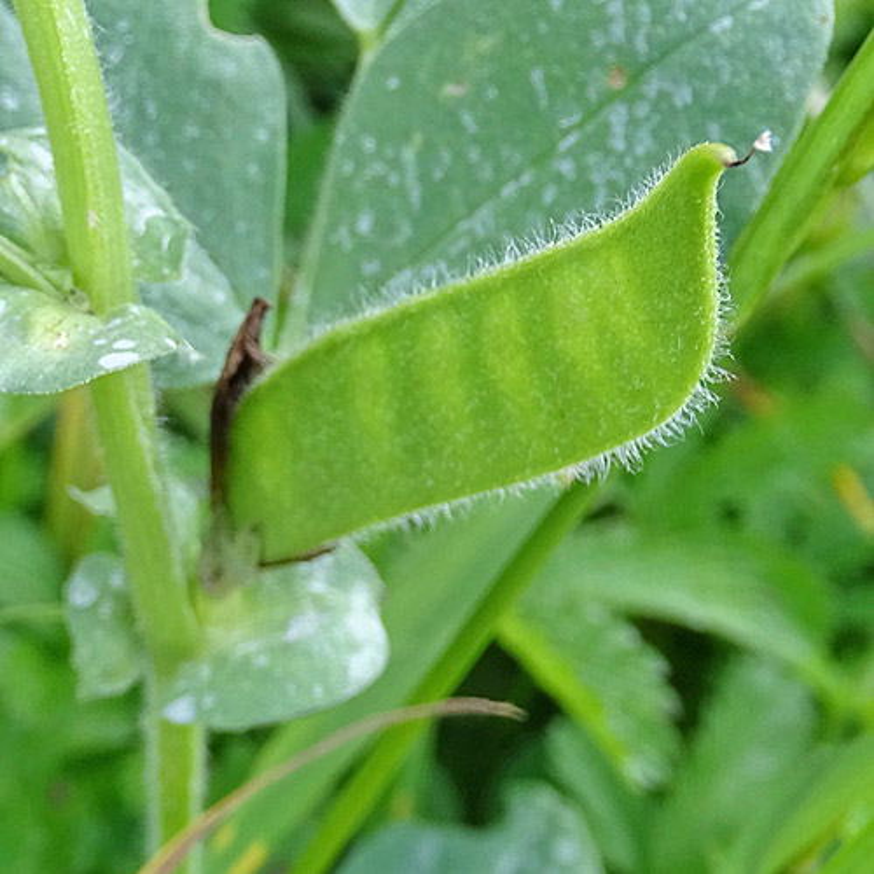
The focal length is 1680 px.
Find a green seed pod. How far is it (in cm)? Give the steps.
Location: (493, 378)
Opposite edges: (231, 504), (717, 266)
Apparent size = sqrt((717 - 231)^2 + (504 - 266)^2) = 541 px
Actual size: about 3.7 cm
Depth = focal length * actual size / apparent size = 1680 * 3.7 / 541 = 11.5 cm
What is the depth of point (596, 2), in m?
0.136
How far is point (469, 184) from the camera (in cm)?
14.5
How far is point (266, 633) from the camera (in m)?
0.141
